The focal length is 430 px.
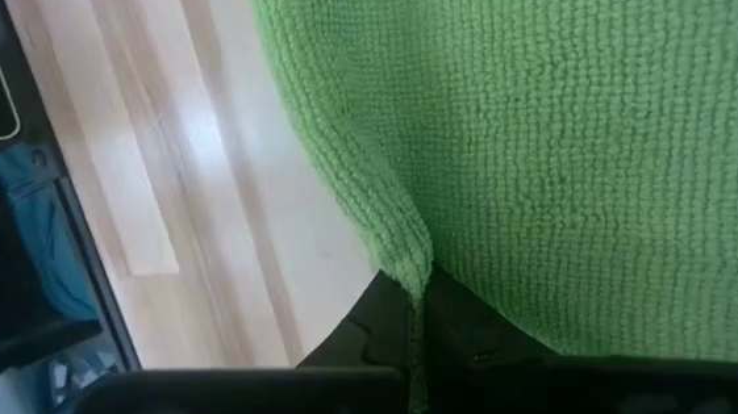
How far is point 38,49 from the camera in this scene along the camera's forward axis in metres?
0.166

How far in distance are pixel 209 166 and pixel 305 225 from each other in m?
0.041

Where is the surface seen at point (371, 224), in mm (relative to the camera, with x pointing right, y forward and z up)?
(1, 100, -4)

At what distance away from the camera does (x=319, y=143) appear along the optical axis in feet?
0.335

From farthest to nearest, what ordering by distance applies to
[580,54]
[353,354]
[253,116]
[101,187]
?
[101,187] → [253,116] → [580,54] → [353,354]

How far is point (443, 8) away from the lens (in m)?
0.095

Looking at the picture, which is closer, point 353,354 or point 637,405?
point 637,405

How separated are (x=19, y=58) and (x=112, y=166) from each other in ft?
0.217

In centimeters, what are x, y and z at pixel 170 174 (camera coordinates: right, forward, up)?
(-7.1, 14.9, 1.2)

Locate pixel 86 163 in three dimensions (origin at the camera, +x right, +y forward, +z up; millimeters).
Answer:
(-117, 172, 18)

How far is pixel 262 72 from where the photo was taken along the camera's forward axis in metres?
0.119

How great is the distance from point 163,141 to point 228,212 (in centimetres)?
3.6

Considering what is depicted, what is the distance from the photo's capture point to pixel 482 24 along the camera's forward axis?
0.092 meters

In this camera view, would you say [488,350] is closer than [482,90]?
Yes

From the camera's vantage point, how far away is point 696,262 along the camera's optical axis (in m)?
0.085

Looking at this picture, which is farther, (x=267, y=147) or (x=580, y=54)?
(x=267, y=147)

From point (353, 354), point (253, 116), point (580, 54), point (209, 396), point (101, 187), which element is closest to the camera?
point (209, 396)

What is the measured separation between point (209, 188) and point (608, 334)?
0.400ft

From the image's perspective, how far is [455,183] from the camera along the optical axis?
0.334 ft

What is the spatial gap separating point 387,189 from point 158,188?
0.097 meters

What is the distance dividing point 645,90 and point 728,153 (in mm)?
19

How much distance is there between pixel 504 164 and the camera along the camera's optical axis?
95 millimetres

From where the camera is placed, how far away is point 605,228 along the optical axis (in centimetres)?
9.1
